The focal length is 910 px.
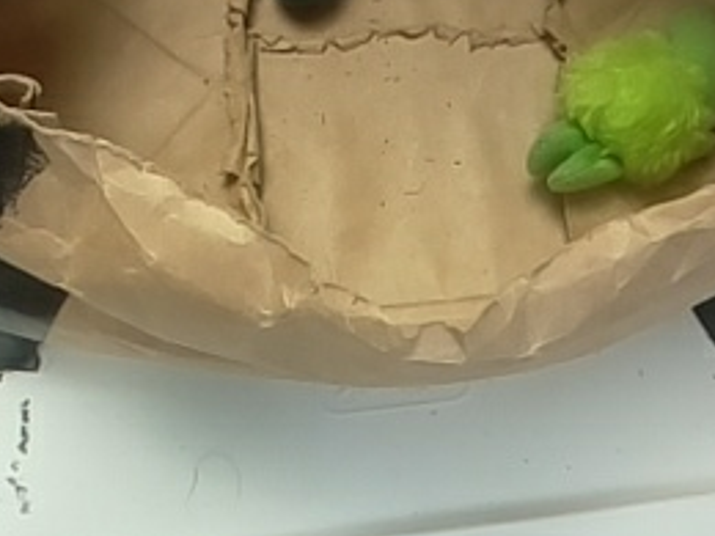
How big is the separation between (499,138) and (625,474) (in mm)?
118

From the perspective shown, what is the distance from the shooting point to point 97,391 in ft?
0.961

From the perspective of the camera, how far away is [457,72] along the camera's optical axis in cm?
31.4

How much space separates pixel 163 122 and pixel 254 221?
46 mm

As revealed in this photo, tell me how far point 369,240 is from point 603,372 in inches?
3.48

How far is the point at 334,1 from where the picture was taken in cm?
31.8

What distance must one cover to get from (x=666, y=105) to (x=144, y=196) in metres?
0.175

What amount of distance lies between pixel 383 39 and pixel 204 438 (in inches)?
5.76

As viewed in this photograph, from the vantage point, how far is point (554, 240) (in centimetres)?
30.2

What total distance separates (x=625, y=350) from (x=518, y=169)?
70 millimetres

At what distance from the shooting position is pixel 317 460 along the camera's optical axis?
0.957 ft

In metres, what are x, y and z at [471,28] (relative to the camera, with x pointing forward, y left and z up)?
(0.317, -0.039, 0.081)

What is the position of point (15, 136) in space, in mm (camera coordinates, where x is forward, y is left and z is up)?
(174, 66, 26)

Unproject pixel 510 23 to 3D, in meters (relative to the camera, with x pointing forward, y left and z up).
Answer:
(0.318, -0.052, 0.083)

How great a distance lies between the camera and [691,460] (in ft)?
0.974

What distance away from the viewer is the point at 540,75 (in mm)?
314

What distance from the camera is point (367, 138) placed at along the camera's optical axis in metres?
0.308

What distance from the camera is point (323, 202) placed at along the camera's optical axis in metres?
0.302
